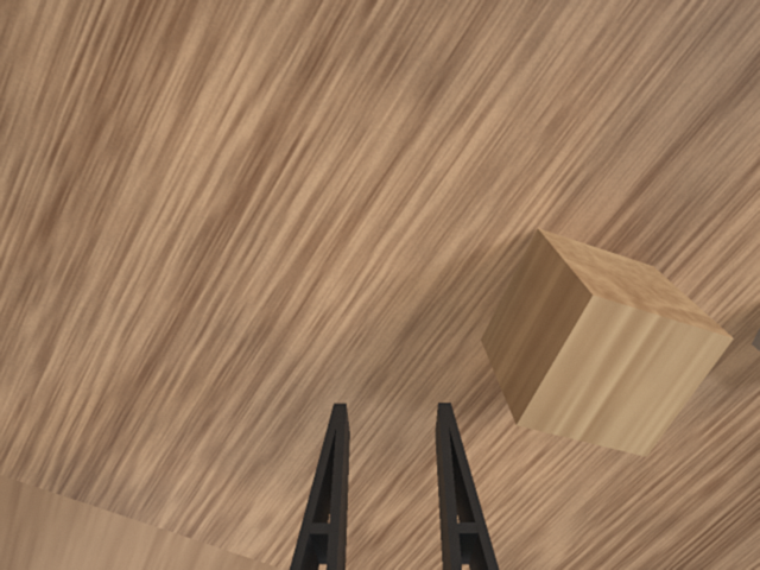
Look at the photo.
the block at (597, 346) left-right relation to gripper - Right
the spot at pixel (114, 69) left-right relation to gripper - Left
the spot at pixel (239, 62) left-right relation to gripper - Left
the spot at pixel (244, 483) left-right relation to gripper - Left
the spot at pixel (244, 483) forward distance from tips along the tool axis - 2 centimetres
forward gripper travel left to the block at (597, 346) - 2 centimetres
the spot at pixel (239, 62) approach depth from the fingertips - 7 centimetres
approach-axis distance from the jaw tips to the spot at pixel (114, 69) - 7 centimetres
